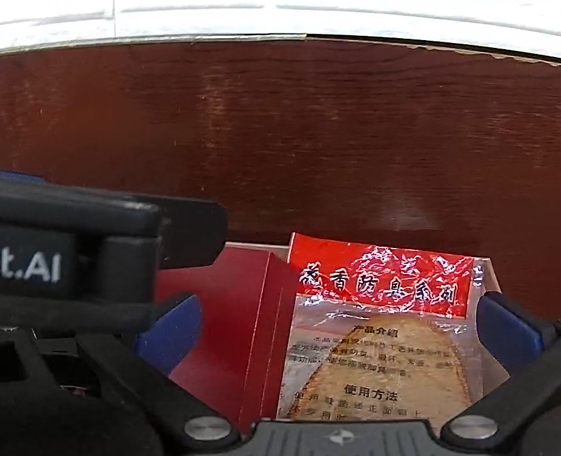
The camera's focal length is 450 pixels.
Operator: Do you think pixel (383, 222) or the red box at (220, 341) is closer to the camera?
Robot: the red box at (220, 341)
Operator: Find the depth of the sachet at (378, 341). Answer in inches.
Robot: about 8.2 in
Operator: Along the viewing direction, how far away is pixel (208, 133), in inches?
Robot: about 9.6 in
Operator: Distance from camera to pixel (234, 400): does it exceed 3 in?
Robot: yes
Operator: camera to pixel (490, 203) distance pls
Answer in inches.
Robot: about 9.1 in
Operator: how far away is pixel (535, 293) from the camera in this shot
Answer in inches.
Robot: about 9.8 in
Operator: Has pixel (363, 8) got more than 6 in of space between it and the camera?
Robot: yes
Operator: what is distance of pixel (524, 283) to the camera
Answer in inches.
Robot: about 9.7 in
